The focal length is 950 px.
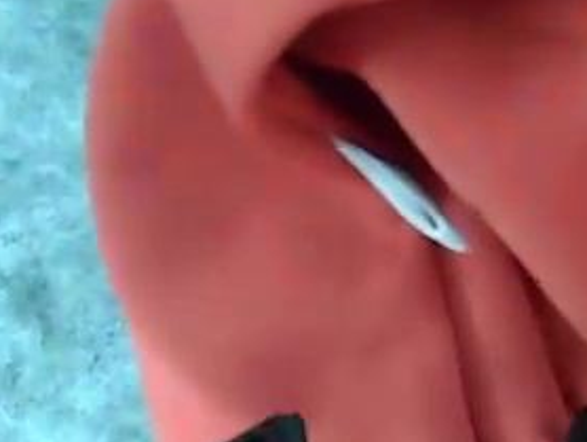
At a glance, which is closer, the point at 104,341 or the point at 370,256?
the point at 370,256

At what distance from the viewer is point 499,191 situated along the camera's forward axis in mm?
100

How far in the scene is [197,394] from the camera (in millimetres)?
134

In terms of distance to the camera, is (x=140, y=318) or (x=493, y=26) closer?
(x=493, y=26)

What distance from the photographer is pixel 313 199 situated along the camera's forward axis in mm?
118

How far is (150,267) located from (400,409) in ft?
0.127

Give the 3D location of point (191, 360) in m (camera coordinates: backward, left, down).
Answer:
(-0.130, 0.014, 0.019)

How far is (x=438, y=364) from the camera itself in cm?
12.6

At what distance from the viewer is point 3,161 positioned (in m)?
0.160

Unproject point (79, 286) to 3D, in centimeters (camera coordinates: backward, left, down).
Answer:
(-16.3, 3.6, 1.1)

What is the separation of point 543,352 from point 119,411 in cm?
7.8

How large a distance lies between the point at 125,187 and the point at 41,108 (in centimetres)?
4.5

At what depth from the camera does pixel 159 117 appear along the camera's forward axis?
0.113m

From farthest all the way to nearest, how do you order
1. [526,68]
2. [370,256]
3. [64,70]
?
[64,70]
[370,256]
[526,68]

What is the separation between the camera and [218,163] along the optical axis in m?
0.116

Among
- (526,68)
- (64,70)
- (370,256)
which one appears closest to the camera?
(526,68)

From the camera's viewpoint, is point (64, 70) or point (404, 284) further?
point (64, 70)

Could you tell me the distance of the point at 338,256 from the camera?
0.121 m

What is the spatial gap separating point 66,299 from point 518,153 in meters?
0.092

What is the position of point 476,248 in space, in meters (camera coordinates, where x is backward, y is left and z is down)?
(-0.121, -0.023, 0.003)

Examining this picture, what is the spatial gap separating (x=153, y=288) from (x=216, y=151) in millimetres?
22

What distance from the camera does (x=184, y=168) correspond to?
0.117m
